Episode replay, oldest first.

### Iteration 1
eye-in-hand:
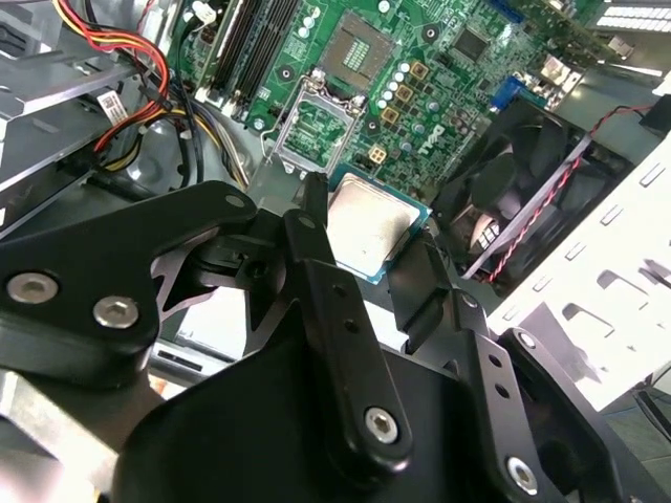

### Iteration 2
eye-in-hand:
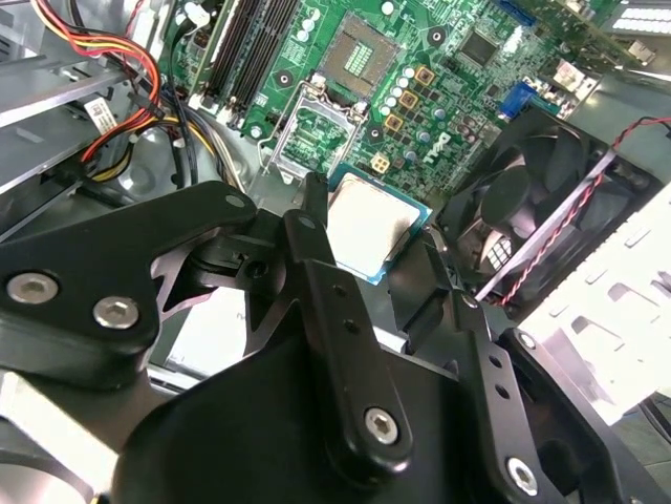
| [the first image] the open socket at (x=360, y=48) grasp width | 41 mm. |
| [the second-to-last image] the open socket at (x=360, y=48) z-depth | 292 mm. |
